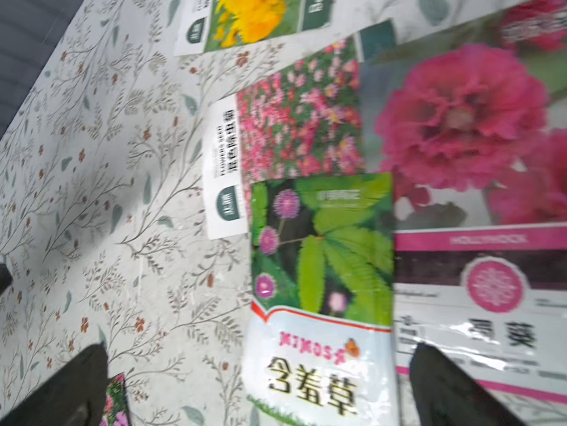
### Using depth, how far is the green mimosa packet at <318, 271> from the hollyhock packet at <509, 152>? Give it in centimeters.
13 cm

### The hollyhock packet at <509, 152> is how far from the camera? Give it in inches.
7 in

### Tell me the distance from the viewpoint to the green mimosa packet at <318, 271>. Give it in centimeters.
22 cm

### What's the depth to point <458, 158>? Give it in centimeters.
18 cm

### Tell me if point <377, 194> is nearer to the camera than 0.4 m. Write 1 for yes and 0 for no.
1

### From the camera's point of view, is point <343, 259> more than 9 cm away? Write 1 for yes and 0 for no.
1

